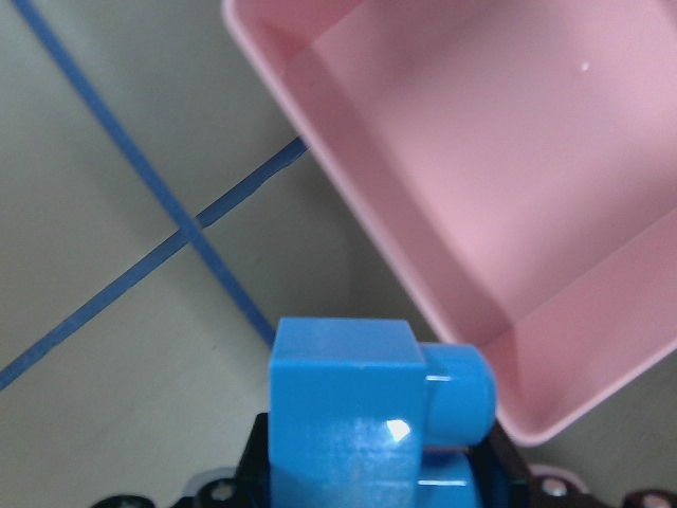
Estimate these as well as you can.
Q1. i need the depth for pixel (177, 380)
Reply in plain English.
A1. Pixel (177, 380) sits about 31.8cm away.

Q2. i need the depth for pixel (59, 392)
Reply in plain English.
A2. Pixel (59, 392) sits about 31.9cm away.

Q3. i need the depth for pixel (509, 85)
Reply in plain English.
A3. Pixel (509, 85) sits about 29.0cm away.

